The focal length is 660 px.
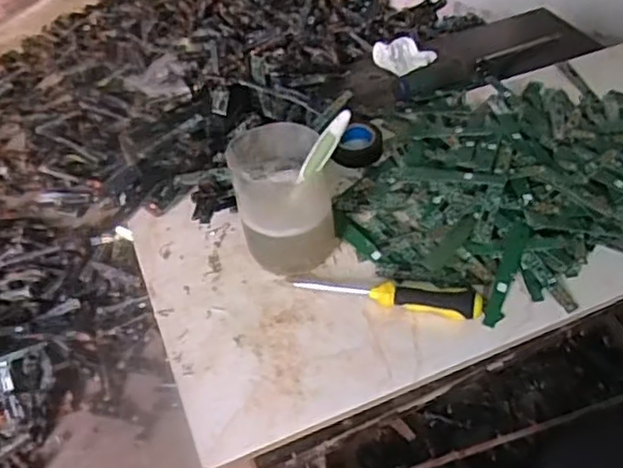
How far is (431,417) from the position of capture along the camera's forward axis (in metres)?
0.902

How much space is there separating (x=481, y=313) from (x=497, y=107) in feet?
0.720

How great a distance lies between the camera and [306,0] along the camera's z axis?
4.863 ft

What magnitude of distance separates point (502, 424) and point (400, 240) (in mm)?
438

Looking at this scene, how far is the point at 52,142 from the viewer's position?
129.8 cm

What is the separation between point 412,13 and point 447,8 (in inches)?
2.96

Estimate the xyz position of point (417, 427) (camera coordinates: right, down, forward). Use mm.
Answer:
(143, 261, 888)

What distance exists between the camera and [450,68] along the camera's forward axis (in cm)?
70.0

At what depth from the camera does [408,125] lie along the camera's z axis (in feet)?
2.132

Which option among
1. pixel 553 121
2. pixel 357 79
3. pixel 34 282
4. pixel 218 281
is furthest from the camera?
pixel 34 282

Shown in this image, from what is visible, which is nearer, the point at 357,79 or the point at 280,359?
the point at 280,359

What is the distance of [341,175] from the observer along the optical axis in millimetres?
618

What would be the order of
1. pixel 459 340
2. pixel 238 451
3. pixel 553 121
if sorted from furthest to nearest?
pixel 553 121
pixel 459 340
pixel 238 451

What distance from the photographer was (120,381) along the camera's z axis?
3.122 ft

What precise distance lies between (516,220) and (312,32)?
39.46 inches

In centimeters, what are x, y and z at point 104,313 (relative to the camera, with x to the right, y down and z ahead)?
(-31.0, 12.0, 101.5)

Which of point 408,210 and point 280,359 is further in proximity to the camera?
point 408,210

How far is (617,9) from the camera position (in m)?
1.223

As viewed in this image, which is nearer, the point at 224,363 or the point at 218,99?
the point at 224,363

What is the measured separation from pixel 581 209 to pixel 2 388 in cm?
78.4

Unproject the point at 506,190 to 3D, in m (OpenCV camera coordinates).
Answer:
(0.162, -0.036, 0.544)

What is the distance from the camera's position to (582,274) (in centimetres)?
51.6

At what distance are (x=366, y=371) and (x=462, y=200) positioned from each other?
16.7 centimetres
